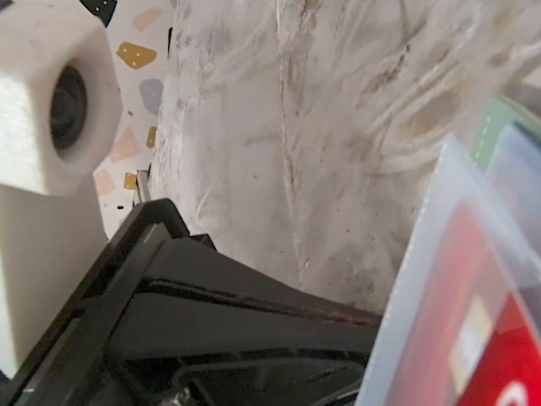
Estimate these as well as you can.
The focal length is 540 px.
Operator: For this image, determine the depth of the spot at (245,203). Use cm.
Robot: 30.5 centimeters
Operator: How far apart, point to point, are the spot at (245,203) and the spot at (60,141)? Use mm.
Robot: 194 millimeters
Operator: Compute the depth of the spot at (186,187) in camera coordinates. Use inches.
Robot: 17.8 inches
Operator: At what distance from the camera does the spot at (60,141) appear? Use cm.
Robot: 11.4 centimeters
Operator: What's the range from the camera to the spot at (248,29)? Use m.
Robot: 0.332 meters
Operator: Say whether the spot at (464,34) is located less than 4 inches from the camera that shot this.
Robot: No
